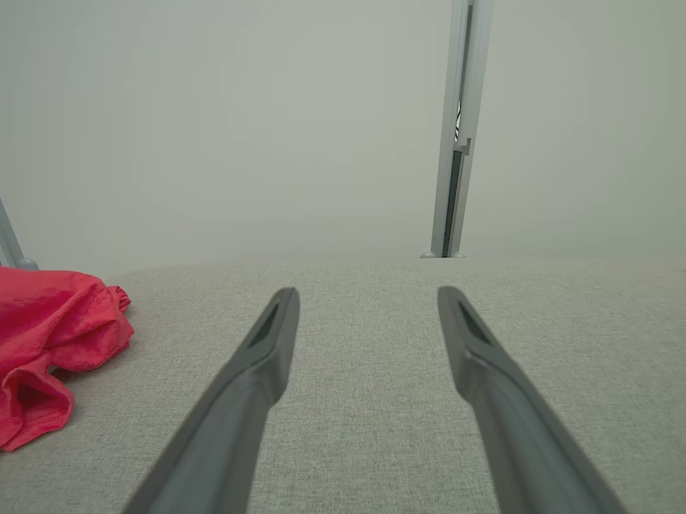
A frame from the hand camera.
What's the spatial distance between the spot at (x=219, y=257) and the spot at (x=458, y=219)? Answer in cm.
56 cm
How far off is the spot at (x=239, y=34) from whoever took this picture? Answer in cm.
66 cm
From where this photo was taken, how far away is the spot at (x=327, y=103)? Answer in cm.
70 cm
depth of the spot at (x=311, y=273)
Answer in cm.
46 cm
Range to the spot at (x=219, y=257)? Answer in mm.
843 mm
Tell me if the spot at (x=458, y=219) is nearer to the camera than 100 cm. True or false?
true
